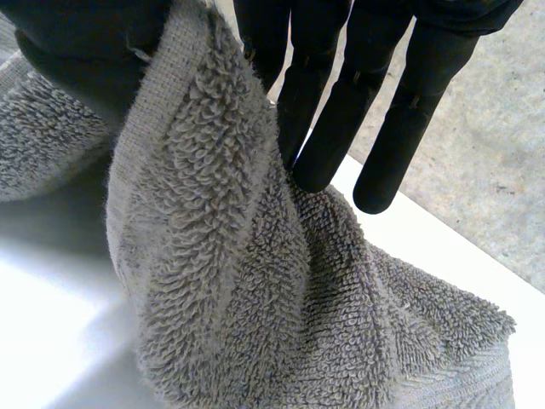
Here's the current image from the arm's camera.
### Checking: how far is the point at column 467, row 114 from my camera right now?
22.5in

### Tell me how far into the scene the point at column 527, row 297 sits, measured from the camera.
21.3in

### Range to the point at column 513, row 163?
21.9in

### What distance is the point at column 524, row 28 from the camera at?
20.2in

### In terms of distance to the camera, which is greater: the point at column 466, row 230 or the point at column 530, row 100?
The point at column 466, row 230

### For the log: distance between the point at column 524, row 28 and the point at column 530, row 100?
4.3in

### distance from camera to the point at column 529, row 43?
20.2in

